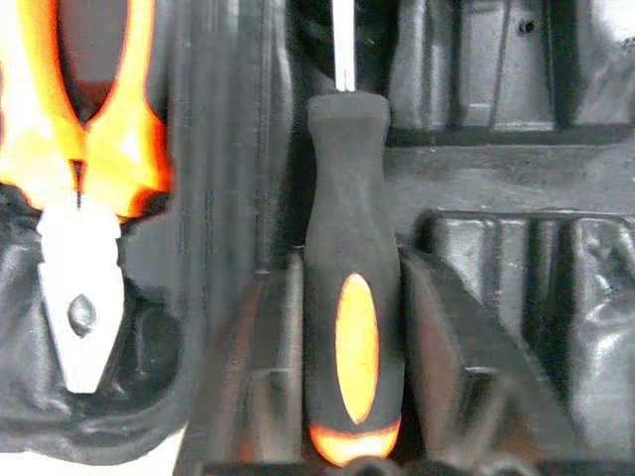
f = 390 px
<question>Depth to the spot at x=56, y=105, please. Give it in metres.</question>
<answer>~0.105 metres</answer>
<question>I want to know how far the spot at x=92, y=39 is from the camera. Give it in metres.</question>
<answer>~0.106 metres</answer>
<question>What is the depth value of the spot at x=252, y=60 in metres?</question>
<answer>~0.091 metres</answer>
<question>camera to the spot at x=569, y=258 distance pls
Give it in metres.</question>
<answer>~0.087 metres</answer>
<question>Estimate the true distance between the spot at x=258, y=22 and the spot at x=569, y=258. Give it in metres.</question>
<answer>~0.089 metres</answer>
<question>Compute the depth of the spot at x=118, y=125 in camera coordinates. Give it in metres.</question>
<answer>~0.098 metres</answer>
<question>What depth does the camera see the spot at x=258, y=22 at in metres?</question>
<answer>~0.091 metres</answer>
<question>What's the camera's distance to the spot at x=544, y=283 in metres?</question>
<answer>~0.089 metres</answer>
